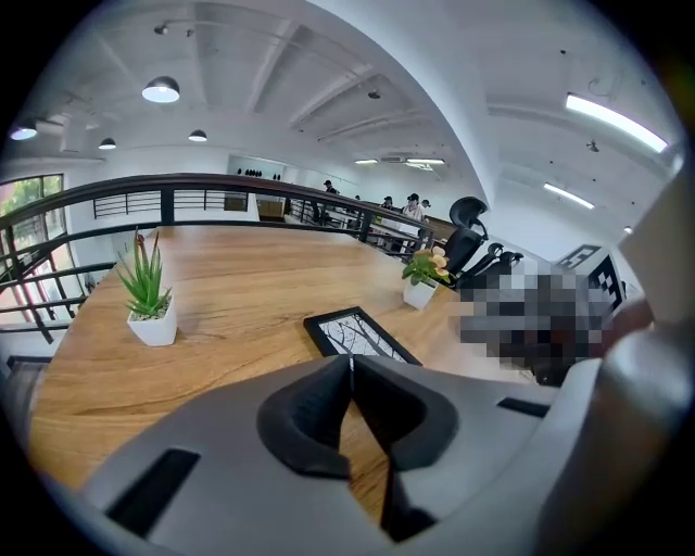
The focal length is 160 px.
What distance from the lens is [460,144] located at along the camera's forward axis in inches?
57.07

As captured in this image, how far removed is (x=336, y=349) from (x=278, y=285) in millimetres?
188

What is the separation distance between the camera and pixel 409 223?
1582mm

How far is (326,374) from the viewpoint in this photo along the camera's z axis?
0.275 feet

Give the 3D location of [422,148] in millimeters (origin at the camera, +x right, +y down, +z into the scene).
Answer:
(2044, -3502, 3534)

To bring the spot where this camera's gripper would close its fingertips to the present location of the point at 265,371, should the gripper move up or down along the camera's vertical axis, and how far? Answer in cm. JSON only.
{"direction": "down", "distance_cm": 5.4}

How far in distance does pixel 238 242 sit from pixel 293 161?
577.2cm

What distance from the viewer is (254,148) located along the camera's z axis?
3.838 meters

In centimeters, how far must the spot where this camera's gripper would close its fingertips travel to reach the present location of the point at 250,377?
13.1

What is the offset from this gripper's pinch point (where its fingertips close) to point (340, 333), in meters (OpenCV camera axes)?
(-0.019, 0.032, 0.127)

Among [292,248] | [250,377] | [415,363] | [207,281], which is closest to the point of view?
[250,377]

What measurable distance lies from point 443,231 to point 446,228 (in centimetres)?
13.9

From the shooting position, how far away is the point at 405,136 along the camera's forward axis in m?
3.299

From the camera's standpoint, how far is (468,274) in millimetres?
1628

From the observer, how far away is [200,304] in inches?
8.18

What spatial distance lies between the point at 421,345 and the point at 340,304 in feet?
0.556

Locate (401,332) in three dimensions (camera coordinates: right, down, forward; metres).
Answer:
(0.099, 0.103, 0.285)

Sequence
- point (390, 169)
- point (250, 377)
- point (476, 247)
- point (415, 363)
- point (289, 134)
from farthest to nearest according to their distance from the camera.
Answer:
point (390, 169) → point (289, 134) → point (476, 247) → point (415, 363) → point (250, 377)

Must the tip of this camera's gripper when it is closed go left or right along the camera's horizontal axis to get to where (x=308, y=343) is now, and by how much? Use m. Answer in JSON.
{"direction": "left", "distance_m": 0.061}

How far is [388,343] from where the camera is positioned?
24.1 centimetres

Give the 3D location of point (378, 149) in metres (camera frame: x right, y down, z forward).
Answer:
(0.983, -4.077, 4.397)

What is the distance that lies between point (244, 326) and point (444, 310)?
46.3cm

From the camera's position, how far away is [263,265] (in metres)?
0.379

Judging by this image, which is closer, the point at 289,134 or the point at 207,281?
the point at 207,281

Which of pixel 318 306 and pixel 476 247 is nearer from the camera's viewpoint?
pixel 318 306

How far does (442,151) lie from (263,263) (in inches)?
197.35
